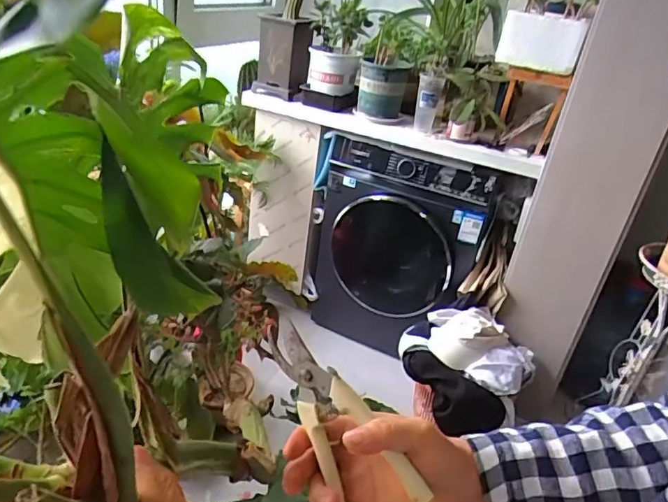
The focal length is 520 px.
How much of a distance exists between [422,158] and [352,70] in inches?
15.42

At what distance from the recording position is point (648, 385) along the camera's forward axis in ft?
5.44

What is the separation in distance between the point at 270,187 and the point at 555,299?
1132 millimetres

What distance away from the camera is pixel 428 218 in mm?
1945

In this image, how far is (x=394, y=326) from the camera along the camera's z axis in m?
2.08

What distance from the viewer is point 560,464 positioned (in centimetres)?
39.8

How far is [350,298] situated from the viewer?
2100 millimetres

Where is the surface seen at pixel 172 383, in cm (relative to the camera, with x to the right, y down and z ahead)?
(-30.1, 24.7, 96.3)

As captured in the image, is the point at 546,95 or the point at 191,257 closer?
the point at 191,257

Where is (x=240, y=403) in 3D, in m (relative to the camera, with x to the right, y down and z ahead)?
(-0.089, 0.145, 0.494)

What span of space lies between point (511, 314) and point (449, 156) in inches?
22.78

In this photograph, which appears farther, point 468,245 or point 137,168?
point 468,245

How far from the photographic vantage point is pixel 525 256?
180.6cm

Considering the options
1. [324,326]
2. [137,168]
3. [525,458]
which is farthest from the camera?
[324,326]

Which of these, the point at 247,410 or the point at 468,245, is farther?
the point at 468,245

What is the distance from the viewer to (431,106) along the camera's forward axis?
5.785 ft

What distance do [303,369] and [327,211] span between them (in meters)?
1.64

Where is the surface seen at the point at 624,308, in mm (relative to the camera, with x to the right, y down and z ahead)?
(997, 198, 1838)

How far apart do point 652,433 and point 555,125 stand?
4.889 ft

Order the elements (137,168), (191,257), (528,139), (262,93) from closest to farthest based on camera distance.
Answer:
1. (137,168)
2. (191,257)
3. (528,139)
4. (262,93)

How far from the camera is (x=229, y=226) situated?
1301mm

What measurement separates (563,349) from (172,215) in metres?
1.88

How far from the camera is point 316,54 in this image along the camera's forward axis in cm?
176.7
